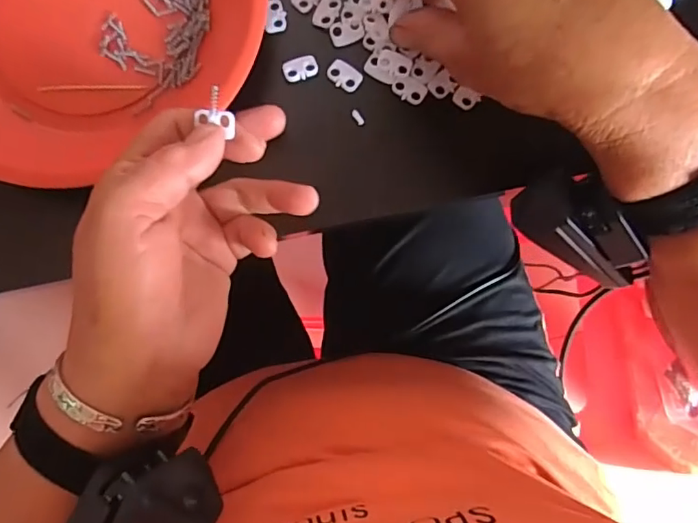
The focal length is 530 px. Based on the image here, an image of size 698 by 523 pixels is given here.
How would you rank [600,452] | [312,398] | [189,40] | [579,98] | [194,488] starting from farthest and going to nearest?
[600,452] > [312,398] > [189,40] > [579,98] > [194,488]

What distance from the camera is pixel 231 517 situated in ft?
0.754

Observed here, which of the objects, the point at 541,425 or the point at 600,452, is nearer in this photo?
the point at 541,425

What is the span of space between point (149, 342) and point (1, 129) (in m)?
0.151

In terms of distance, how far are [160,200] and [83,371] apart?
0.235 feet

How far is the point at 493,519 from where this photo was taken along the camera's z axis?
0.672 feet

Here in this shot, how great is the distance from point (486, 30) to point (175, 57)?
16.2cm

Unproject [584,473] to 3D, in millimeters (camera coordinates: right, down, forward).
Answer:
(139, 126, 327)

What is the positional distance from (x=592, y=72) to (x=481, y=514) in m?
0.173

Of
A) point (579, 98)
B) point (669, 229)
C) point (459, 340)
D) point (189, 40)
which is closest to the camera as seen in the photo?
point (579, 98)

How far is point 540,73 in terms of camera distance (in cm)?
21.5

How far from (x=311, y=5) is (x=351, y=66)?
42 mm

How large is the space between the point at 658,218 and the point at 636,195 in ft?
0.048

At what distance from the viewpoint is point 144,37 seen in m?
0.277

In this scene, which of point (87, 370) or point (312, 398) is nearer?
point (87, 370)

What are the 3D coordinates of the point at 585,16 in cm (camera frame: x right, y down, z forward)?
(8.8, -9.1, 20.3)

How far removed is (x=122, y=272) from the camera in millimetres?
188

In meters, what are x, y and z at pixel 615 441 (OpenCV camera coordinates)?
(0.289, 0.197, 0.605)

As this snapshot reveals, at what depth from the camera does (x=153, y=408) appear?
21.0 centimetres

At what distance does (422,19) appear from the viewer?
10.22 inches

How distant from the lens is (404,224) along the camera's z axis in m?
0.407

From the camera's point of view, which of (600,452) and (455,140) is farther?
(600,452)

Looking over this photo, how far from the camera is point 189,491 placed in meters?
0.189
